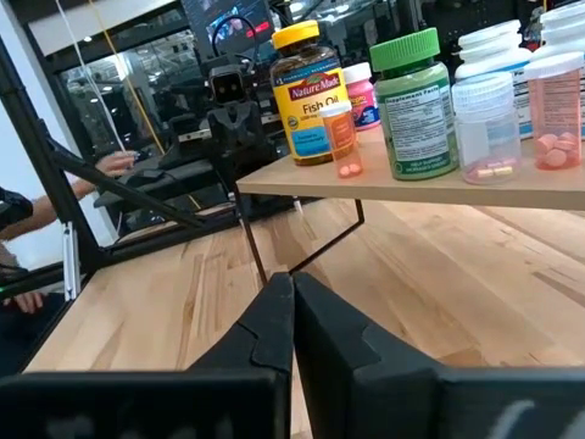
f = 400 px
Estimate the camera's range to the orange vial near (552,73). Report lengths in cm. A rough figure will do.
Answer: 22 cm.
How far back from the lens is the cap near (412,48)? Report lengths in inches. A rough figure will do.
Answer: 10 in.
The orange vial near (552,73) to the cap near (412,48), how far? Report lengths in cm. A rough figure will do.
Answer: 8 cm.
